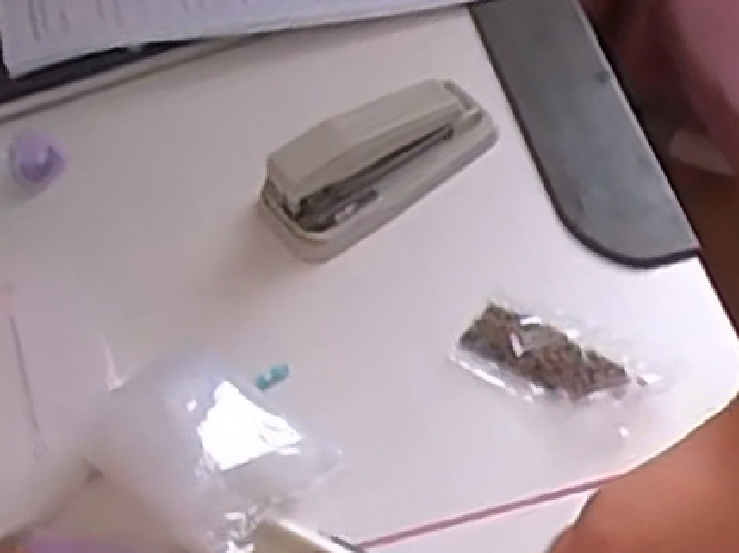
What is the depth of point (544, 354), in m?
0.546
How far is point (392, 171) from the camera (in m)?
0.574
